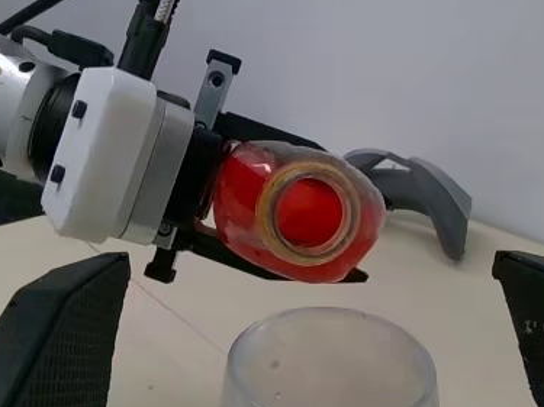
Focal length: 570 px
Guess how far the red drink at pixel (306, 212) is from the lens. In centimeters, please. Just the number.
16.8
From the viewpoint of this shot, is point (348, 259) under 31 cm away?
Yes
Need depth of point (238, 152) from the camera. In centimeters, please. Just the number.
19.0
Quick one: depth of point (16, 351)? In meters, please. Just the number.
0.063
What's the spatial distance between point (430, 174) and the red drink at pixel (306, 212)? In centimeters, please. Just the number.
50.8
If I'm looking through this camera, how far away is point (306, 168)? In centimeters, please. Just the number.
16.7
